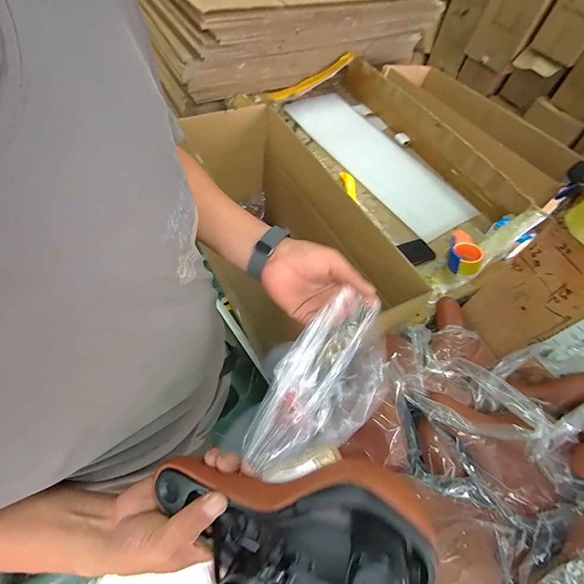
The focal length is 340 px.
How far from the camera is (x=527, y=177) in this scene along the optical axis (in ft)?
3.347

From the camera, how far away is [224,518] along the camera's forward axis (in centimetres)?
31.9

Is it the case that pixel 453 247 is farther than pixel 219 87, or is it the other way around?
pixel 219 87

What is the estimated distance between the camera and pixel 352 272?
398 millimetres

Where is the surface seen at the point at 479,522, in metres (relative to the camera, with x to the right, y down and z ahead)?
(0.259, 0.319, 0.470)

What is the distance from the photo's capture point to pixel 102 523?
318 mm

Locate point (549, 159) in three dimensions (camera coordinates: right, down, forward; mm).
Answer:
(918, -471, 1211)

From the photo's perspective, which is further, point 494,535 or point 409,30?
point 409,30

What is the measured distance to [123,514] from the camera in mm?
320

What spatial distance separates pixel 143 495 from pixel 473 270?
0.916 m

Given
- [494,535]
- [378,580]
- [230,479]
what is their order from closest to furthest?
[378,580] < [230,479] < [494,535]

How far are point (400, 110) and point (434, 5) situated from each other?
50.2 cm

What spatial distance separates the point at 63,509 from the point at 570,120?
2.929m

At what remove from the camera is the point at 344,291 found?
372 mm

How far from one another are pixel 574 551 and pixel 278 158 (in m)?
1.107

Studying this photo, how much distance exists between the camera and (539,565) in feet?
1.588

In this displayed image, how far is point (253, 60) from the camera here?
1.165 meters

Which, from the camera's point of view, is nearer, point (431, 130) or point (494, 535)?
point (494, 535)

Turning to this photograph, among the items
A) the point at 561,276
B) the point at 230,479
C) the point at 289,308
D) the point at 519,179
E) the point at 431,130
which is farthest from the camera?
the point at 431,130

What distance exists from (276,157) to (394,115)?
0.521 metres

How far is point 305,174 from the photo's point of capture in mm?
1033

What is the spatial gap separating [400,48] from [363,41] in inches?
11.49

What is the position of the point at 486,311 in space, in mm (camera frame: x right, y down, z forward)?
(461, 47, 802)
